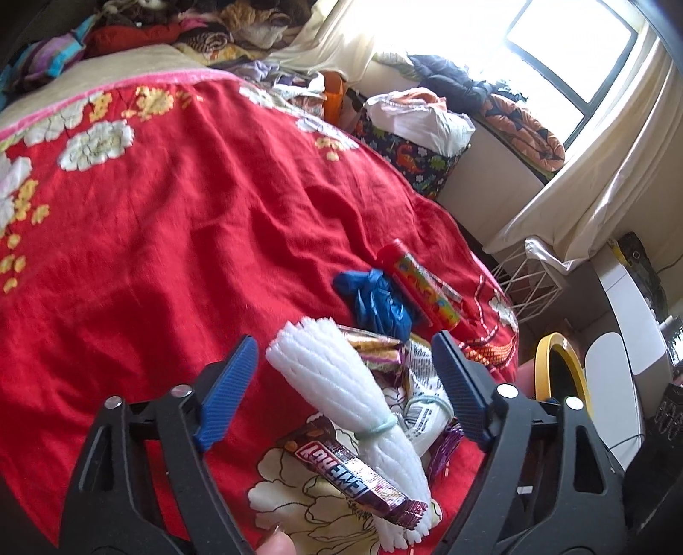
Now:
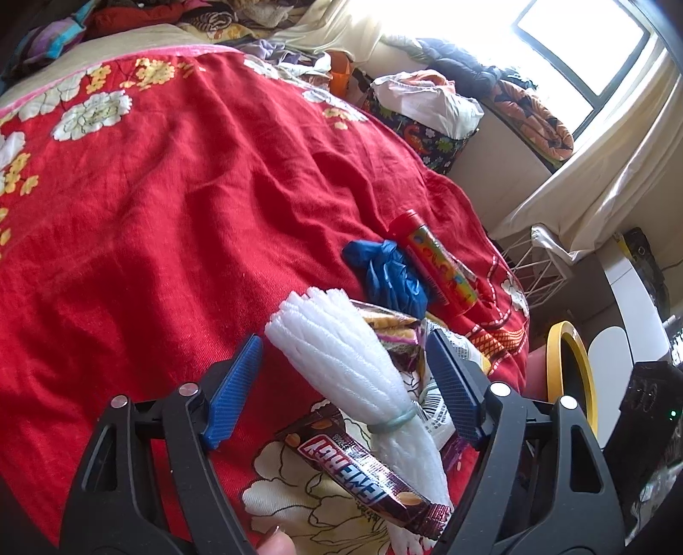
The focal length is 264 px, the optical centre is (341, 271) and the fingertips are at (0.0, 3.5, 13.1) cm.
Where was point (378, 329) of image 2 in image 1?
[364, 351]
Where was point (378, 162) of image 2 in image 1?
[368, 191]
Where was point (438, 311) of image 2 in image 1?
[422, 332]
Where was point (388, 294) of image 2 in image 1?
[374, 319]
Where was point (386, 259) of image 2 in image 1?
[372, 287]
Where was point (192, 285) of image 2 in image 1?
[202, 316]
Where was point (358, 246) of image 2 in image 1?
[347, 277]
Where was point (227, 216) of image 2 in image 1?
[229, 253]
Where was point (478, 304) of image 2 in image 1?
[463, 323]
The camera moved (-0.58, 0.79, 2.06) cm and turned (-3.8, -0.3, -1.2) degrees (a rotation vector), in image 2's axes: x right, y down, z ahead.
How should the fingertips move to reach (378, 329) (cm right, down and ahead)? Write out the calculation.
In image 1: (364, 351)
Lens distortion: small
Corrected for the turn = (364, 351) rotated by (3.8, 0.3, 1.2) degrees = (364, 333)
Parallax in x = 364 − 378 = -14 px
Pixels from centre = 364 − 341 = 23 px
Depth = (focal length × move right − pixels from centre × move ahead) ÷ parallax = (264 × (-0.58) − 23 × 2.06) ÷ (-14) = (-153.12 − 47.38) ÷ (-14) = -200.5 ÷ (-14) = 14.3 cm
Right of the camera = (x − centre x) × depth ÷ focal length = (378 − 341) × 14.3 ÷ 264 = 2.0 cm
Down from the camera = (y − centre y) × depth ÷ focal length = (329 − 271) × 14.3 ÷ 264 = 3.1 cm
From the fingertips = (right, down, depth) − fingertips = (2.0, 3.1, 14.3) − (0.0, 3.5, 13.1) = (2.0, -0.4, 1.2) cm
Is that point where the fingertips would close? maybe
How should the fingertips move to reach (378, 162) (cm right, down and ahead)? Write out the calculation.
In image 1: (368, 191)
Lens distortion: too large to triangulate
Depth by eye ≈ 27.6 cm
Right of the camera ≈ 4.2 cm
Down from the camera ≈ -12.3 cm
From the fingertips = (right, down, depth) − fingertips = (4.2, -12.3, 27.6) − (0.0, 3.5, 13.1) = (4.2, -15.8, 14.5) cm
Is that point where the fingertips would close? no
